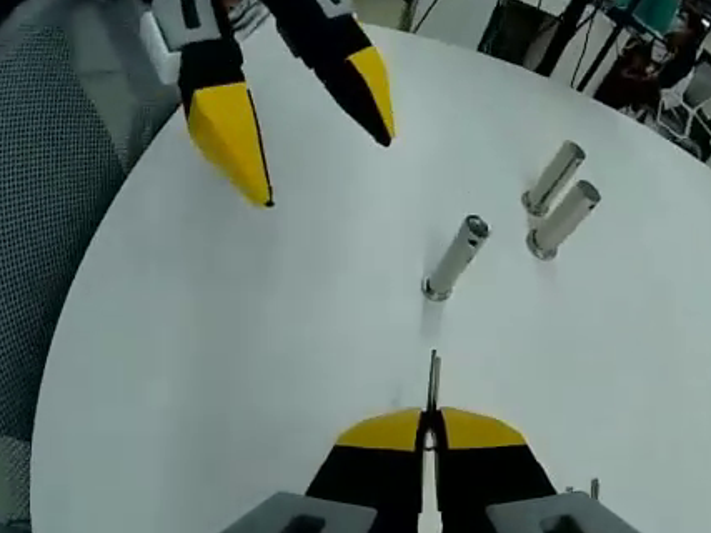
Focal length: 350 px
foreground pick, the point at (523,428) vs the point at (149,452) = The point at (149,452).
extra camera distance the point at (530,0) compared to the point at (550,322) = 1079 mm.
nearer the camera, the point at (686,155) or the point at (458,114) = The point at (458,114).
